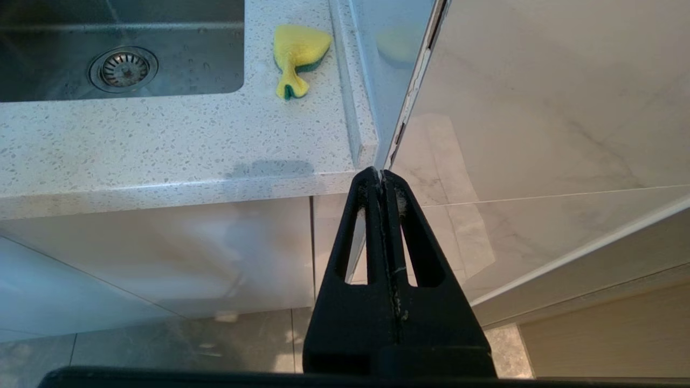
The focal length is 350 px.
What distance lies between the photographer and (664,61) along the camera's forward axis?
0.639 ft

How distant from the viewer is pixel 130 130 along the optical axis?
12.12 inches

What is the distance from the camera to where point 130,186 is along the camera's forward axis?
284 millimetres

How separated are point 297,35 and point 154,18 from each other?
0.49 m

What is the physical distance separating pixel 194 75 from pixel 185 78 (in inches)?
0.65

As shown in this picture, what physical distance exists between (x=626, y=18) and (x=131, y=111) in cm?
36.5

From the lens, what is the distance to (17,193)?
0.27m

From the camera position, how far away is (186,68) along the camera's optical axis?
619 mm

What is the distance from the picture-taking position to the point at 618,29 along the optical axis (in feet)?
0.57

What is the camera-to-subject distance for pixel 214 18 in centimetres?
66.8

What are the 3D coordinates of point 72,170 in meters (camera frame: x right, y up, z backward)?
(-0.226, 0.023, -0.286)

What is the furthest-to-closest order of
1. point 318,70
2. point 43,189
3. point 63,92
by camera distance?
point 63,92
point 318,70
point 43,189

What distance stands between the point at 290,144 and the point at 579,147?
23.5 centimetres

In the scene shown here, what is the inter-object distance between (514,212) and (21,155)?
0.46m

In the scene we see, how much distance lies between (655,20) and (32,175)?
16.83 inches

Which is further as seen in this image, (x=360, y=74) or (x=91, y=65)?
(x=91, y=65)

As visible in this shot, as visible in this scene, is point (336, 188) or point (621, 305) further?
point (621, 305)

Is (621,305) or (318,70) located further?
(621,305)

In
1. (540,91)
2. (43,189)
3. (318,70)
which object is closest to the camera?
(540,91)

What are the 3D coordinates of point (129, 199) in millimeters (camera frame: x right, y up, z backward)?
(-182, -2, -291)

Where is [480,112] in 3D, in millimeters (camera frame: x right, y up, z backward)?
(86, 54, -223)

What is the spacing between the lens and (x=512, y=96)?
21.2 cm

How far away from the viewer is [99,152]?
0.968 feet
